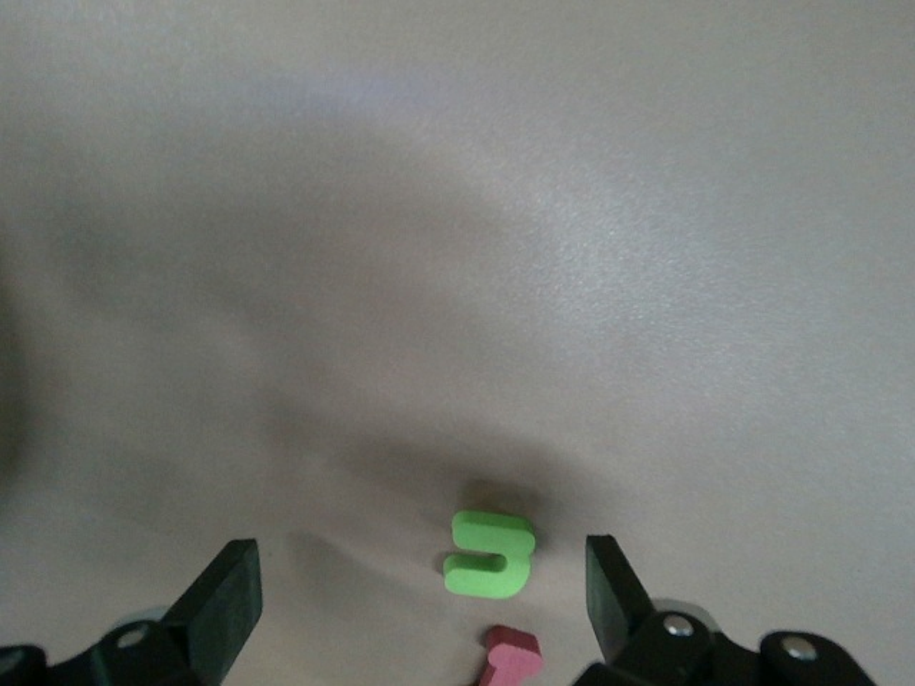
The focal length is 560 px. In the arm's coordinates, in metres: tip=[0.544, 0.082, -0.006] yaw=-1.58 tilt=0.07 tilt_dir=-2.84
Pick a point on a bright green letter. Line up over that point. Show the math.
Bright green letter: pixel (491, 546)
Where the gripper would land: (424, 542)
Offset right in the picture ≈ 0.020 m
Offset up in the picture ≈ 0.002 m
Picture right, in the arm's axes = (cos(yaw), sin(yaw)) = (cos(-1.58), sin(-1.58)) = (-0.009, -1.000)
Picture up, in the arm's axes = (-sin(yaw), cos(yaw)) = (1.000, -0.009)
Move = offset right × picture right + offset up × picture up = 0.020 × (-0.009, -1.000) + 0.002 × (1.000, -0.009) = (0.002, -0.020) m
Goal = tip + move = (0.544, 0.082) + (0.002, -0.020) = (0.546, 0.062) m
Length of the move = √(0.002² + (-0.020)²) = 0.02010 m
Lined up to begin with (within 0.02 m)? 0.02010 ≥ 0.02, so no
